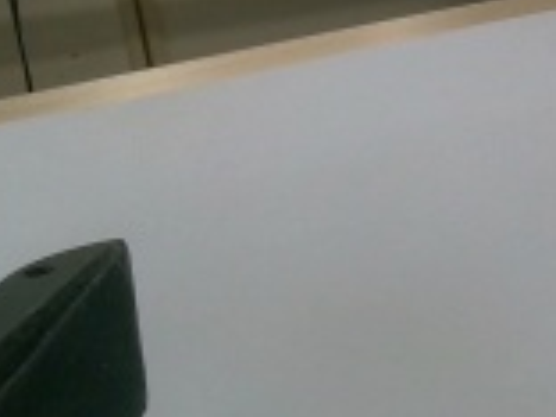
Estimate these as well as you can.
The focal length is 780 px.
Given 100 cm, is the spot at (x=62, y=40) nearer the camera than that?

No.

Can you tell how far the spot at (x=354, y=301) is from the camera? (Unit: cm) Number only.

25.0

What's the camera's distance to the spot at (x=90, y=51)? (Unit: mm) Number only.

1500

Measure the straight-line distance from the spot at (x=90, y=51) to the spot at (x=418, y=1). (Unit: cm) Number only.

73.0

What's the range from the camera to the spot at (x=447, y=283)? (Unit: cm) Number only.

25.2

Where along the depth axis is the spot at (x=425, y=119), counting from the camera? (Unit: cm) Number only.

36.0

